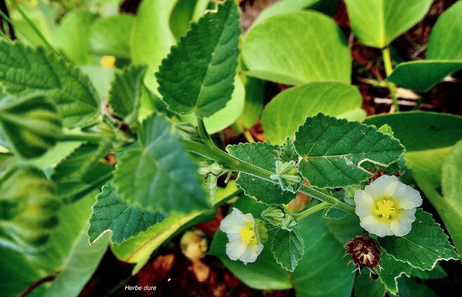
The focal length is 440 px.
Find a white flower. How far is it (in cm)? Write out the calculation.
Location: (387, 206)
Edge pixels: (356, 206), (421, 204)
Apparent span = sqrt((421 - 356)**2 + (206 - 204)**2) = 65 px
Physical span ~ 1.5 cm
Depth = focal length * physical span / apparent span = 440 * 1.5 / 65 = 10.2 cm
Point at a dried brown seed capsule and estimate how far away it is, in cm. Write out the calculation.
Location: (364, 252)
Edge pixels: (348, 241), (380, 267)
Apparent span = sqrt((380 - 348)**2 + (267 - 241)**2) = 41 px
Physical span ~ 1.0 cm
Depth = focal length * physical span / apparent span = 440 * 1.0 / 41 = 10.7 cm
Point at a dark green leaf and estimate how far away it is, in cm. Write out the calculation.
Location: (341, 151)
Edge pixels: (296, 151), (404, 150)
Apparent span = sqrt((404 - 296)**2 + (151 - 150)**2) = 108 px
Physical span ~ 2.2 cm
Depth = focal length * physical span / apparent span = 440 * 2.2 / 108 = 9.0 cm
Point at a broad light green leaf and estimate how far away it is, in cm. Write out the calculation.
Location: (160, 234)
Edge pixels: (121, 259), (236, 186)
Apparent span = sqrt((236 - 121)**2 + (259 - 186)**2) = 136 px
Physical span ~ 4.4 cm
Depth = focal length * physical span / apparent span = 440 * 4.4 / 136 = 14.2 cm
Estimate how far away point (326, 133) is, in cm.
9.1
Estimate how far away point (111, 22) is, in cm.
18.4
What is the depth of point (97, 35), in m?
0.188
